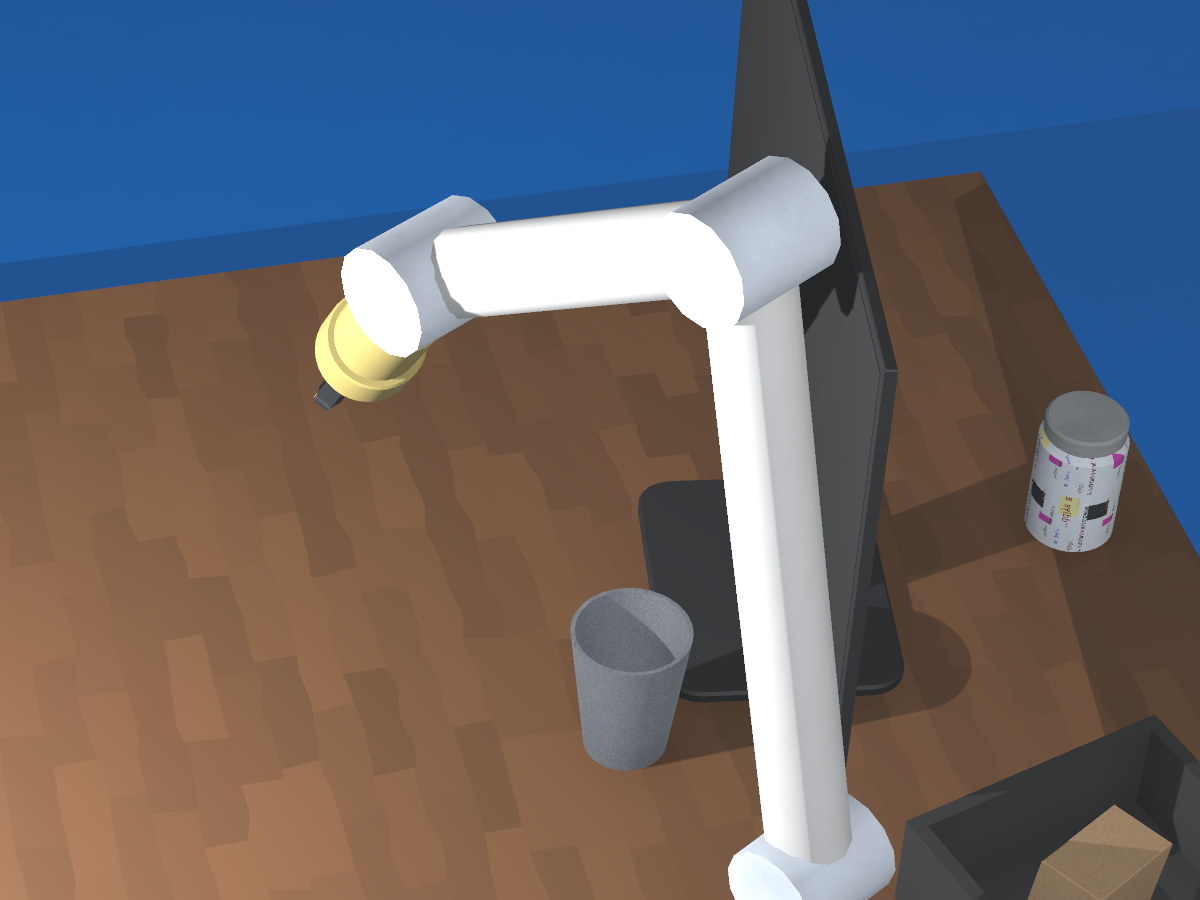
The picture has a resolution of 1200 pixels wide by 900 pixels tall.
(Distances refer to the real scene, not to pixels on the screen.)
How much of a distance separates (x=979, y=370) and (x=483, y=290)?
2.675 ft

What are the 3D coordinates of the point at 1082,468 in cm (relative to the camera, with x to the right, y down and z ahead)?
(34.4, 1.3, 237.4)

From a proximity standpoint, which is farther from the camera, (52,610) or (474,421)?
(474,421)

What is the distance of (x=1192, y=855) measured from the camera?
2210mm

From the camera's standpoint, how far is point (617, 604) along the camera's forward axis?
2.243m

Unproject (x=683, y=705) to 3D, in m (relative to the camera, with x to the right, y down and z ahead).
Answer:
(0.058, 0.177, 2.307)

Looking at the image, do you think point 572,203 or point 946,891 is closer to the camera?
point 946,891

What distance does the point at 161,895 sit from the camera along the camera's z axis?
2162 millimetres

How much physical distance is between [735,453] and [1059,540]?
665mm

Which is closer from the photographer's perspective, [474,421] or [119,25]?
[474,421]

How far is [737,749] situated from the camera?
2278 mm

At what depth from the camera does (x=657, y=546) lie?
241.0 cm

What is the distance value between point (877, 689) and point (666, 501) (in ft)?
0.764

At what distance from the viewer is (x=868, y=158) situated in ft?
13.941

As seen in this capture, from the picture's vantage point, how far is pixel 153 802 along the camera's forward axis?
222.1 cm

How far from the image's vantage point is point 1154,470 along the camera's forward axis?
3828 mm

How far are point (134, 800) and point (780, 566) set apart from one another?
58.1 cm

